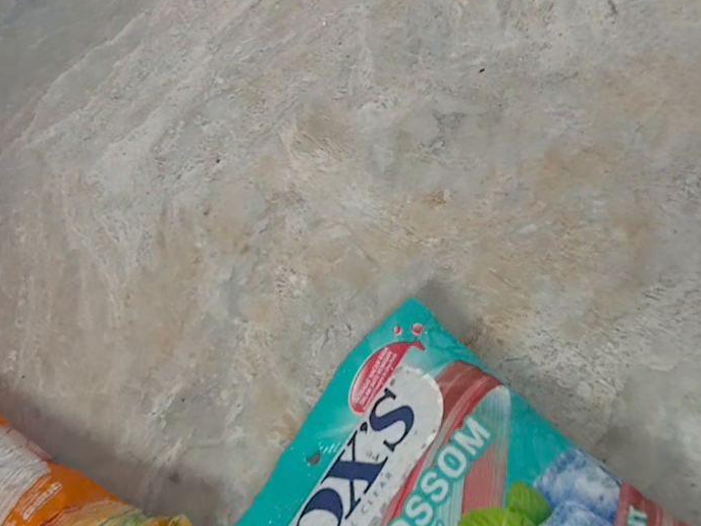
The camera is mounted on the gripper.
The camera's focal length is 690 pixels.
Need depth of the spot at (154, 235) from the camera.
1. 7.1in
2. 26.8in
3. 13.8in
3.
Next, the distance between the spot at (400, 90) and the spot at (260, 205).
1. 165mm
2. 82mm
2.
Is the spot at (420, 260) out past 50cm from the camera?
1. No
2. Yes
1.
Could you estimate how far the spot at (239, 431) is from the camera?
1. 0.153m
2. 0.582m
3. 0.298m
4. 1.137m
3.
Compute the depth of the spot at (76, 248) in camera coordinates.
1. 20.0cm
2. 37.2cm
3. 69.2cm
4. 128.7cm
2.
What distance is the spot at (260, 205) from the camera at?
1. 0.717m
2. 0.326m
2.
